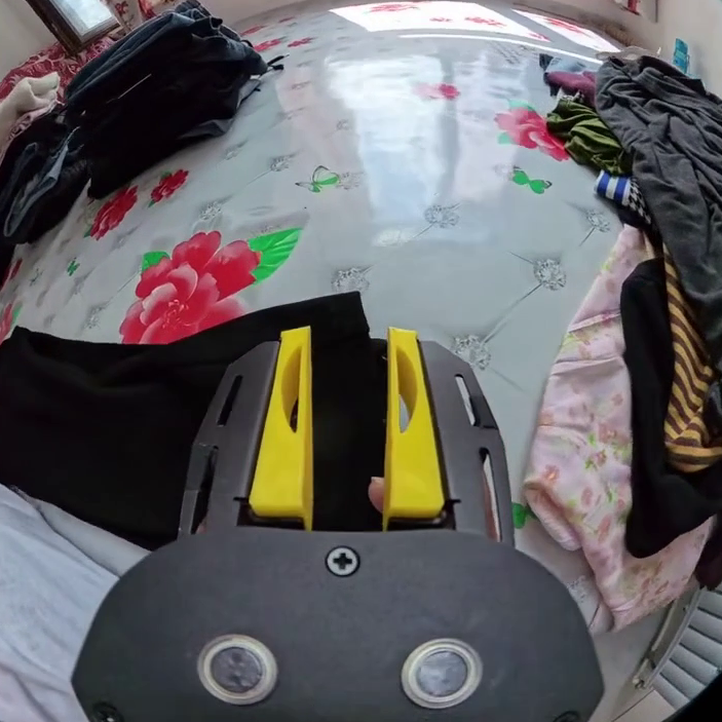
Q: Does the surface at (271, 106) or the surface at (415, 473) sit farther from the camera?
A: That's the surface at (271, 106).
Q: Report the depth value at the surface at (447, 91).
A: 33.0 centimetres, roughly.
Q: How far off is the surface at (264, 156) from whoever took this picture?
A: Estimated at 32.9 centimetres.
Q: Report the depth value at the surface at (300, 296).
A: I'd estimate 25.5 centimetres.
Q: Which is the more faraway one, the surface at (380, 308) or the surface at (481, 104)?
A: Looks like the surface at (481, 104).
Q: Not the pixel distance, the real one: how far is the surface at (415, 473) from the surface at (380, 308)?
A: My estimate is 18.7 centimetres.
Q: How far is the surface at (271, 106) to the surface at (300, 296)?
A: Approximately 43.0 centimetres.
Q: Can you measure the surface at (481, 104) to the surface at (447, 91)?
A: Just about 6.3 centimetres.
